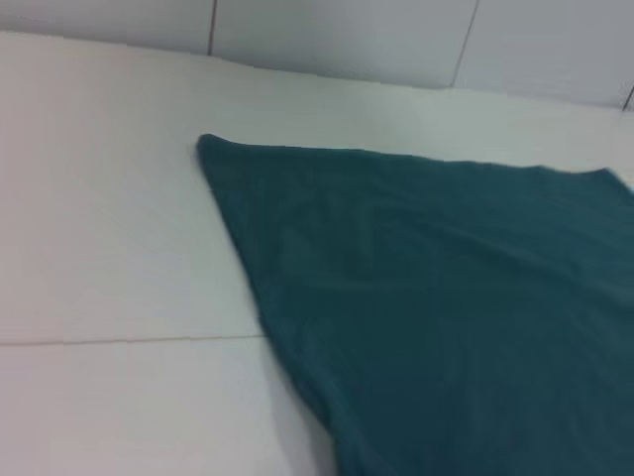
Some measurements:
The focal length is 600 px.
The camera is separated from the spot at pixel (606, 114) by 106.8 cm.
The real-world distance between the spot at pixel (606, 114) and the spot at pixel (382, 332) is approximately 86.3 cm.
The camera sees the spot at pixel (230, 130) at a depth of 65.2 cm.
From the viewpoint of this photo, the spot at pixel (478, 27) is 96.7 cm away.
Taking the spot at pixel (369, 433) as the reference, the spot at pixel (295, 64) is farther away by 59.5 cm.
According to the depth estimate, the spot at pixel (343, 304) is 41.7 cm from the camera.
